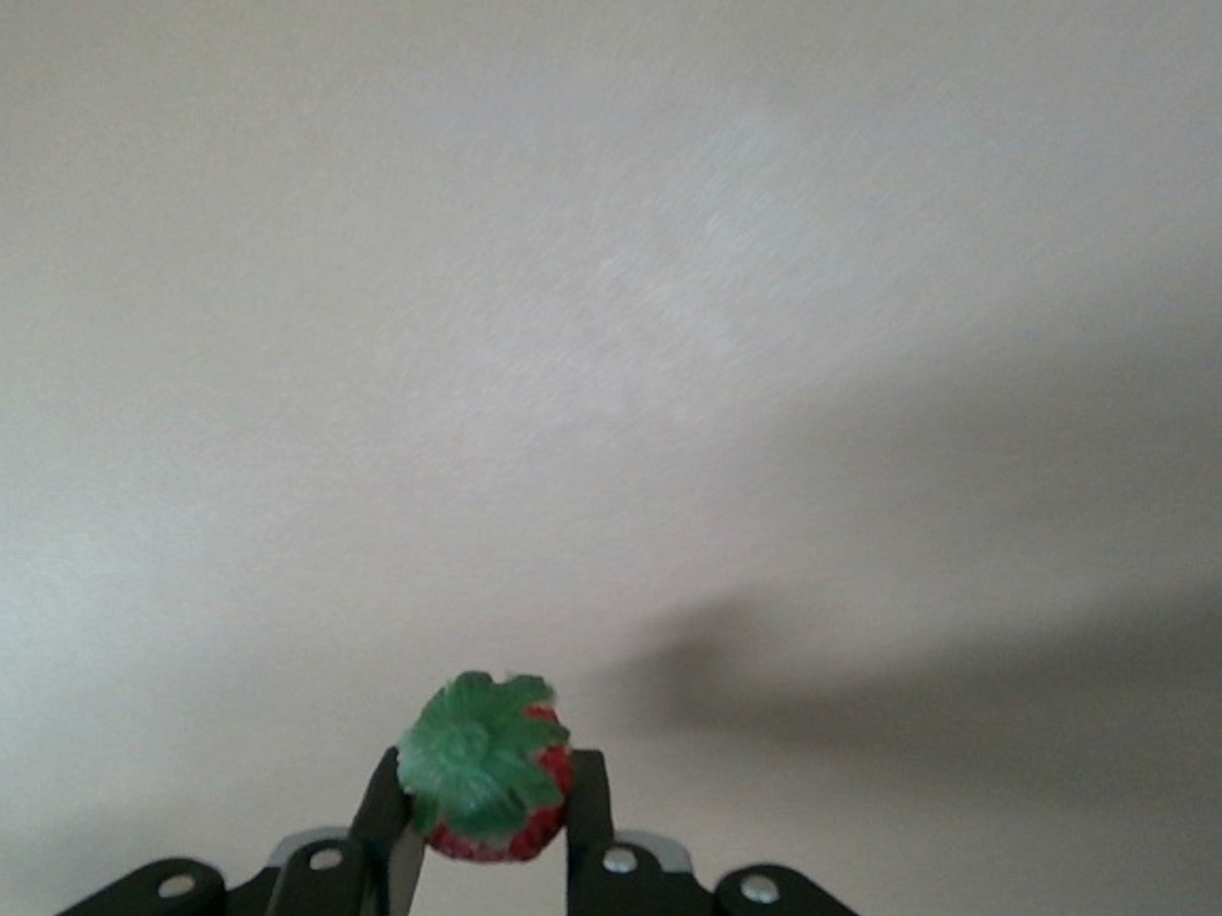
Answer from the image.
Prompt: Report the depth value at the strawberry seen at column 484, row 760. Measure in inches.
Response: 5.4in.

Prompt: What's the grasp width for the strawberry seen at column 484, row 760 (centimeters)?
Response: 3.0cm.

